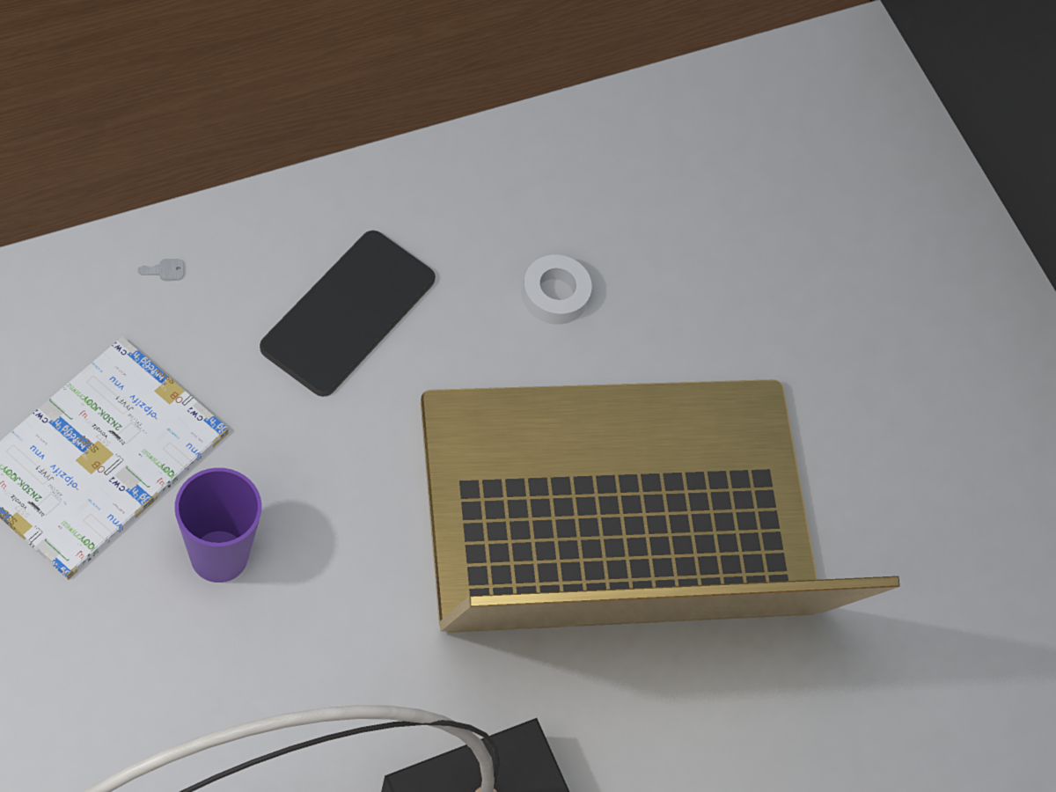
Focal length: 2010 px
distance from the cup at [218, 519] to the surface at [485, 621]	0.2 m.
estimated 3D distance, the surface at [788, 457] to the surface at [210, 422]	0.5 m.
the phone at [347, 313] depth from viewpoint	1.7 m.
the key at [165, 269] camera depth	1.7 m.
